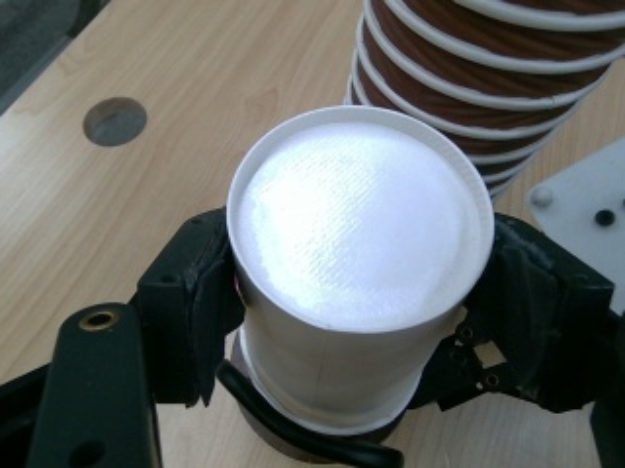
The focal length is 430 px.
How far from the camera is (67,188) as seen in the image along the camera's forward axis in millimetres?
305

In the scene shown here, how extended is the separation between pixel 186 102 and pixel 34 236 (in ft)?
0.495

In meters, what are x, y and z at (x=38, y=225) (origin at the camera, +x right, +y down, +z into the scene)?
(-0.191, -0.006, 0.292)

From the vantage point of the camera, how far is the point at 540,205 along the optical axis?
0.117 metres

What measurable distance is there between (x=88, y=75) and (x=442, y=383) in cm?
35.6

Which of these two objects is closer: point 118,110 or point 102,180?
point 102,180

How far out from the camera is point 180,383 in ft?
0.247

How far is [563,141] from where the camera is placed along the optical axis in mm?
337

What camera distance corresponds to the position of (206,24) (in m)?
0.382

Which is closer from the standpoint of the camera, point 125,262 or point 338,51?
point 125,262

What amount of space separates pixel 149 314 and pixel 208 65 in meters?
0.334

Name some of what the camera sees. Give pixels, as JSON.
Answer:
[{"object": "top white cup", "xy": [360, 225]}]

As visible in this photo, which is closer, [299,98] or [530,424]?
[530,424]

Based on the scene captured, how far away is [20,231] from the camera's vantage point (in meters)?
0.289

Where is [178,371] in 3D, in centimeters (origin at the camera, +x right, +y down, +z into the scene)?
(-2.4, 2.4, 7.5)

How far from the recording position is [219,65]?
361 millimetres

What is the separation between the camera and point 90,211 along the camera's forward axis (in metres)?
0.297

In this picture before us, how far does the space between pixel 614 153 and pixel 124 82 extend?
1.152ft
